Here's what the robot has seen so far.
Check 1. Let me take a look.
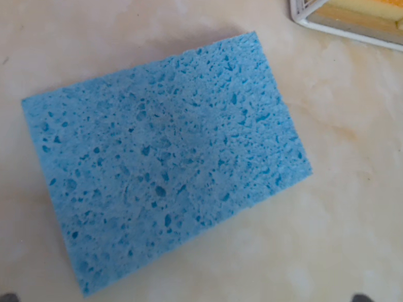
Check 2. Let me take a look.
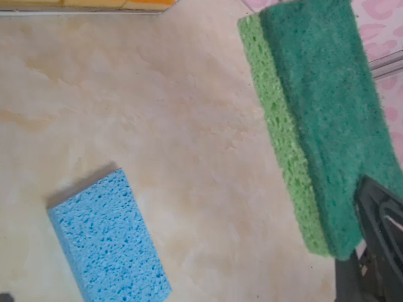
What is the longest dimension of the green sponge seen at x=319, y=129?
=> 114 mm.
